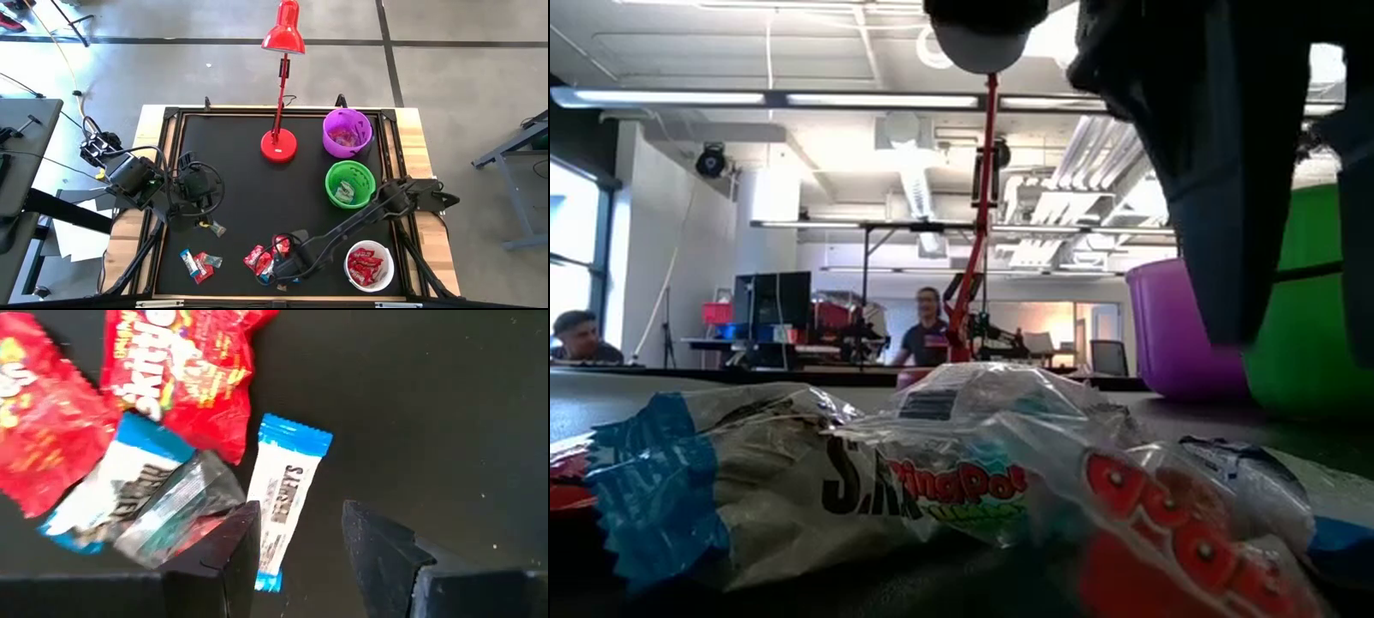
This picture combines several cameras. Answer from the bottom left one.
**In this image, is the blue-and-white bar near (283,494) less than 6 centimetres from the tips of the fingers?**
Yep

